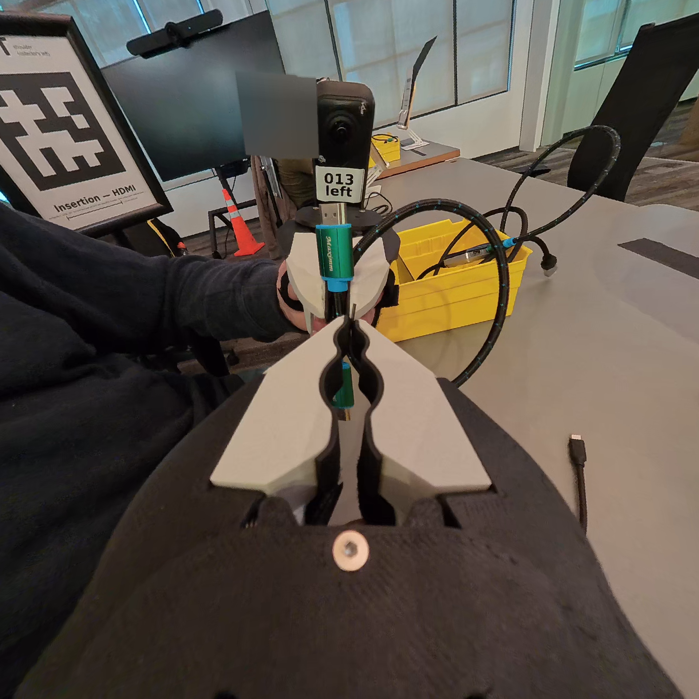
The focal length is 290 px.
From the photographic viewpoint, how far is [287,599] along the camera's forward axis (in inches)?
1.73

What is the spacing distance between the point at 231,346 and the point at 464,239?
1686 millimetres

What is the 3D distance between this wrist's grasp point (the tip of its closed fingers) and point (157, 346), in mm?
366

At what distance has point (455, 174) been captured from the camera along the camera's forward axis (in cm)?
128.9

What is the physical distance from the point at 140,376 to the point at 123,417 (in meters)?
0.06

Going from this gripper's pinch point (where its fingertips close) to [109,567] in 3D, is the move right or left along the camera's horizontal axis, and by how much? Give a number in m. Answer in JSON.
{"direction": "left", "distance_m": 0.042}

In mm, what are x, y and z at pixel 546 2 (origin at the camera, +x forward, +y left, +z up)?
(3367, -2264, 3990)

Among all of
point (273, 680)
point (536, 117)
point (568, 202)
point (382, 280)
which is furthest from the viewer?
point (536, 117)

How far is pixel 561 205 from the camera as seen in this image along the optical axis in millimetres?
749

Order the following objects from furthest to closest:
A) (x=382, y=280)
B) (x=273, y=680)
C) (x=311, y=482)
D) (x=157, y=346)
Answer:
1. (x=157, y=346)
2. (x=382, y=280)
3. (x=311, y=482)
4. (x=273, y=680)

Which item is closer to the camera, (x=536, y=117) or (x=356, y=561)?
(x=356, y=561)

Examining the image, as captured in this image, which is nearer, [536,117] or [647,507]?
[647,507]

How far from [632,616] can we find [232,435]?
282 millimetres

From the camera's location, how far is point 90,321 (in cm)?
32.8

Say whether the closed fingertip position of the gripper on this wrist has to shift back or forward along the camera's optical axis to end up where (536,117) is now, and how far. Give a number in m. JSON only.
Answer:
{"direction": "forward", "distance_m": 3.759}

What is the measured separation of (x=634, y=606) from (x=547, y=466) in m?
0.10

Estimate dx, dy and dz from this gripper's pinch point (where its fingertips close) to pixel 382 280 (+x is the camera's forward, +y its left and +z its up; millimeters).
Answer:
(28, -20, 27)

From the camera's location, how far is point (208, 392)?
0.41 meters

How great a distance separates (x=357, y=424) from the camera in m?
0.36

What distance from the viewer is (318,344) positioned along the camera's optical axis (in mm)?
110

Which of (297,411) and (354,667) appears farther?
(297,411)

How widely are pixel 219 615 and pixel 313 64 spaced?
5284 mm

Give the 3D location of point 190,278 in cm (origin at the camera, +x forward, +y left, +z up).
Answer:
(37.8, 20.5, 9.2)

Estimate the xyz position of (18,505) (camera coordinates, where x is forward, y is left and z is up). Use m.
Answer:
(0.197, 0.223, -0.105)

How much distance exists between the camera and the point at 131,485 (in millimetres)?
258

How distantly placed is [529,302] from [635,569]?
355mm

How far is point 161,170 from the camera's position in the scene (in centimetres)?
313.8
